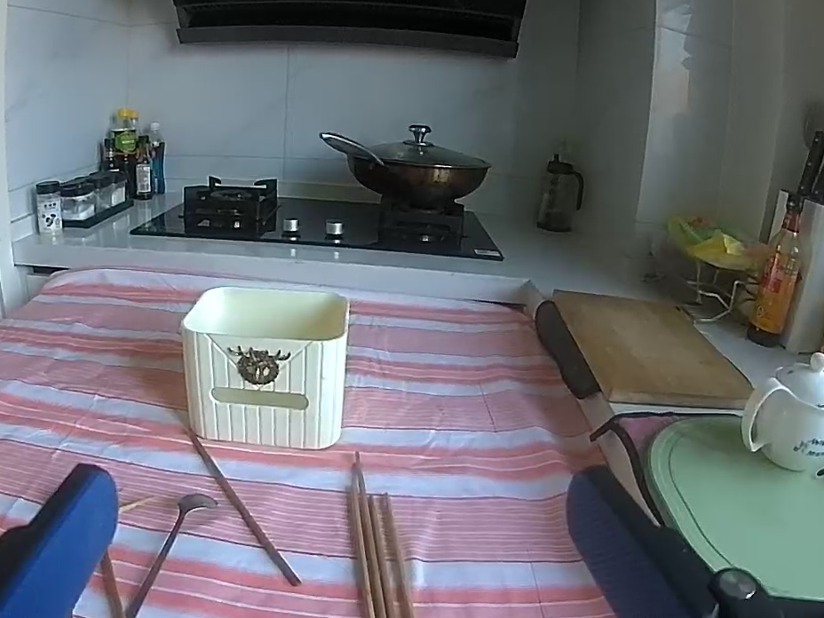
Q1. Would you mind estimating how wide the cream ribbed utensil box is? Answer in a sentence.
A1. The real width of the cream ribbed utensil box is roughly 15.7 cm.

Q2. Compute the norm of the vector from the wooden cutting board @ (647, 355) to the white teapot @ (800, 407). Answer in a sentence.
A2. The wooden cutting board @ (647, 355) and the white teapot @ (800, 407) are 25.2 cm apart.

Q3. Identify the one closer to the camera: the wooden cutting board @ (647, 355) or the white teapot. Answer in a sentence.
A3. Of the wooden cutting board @ (647, 355) and the white teapot, the lower depth value goes to the white teapot.

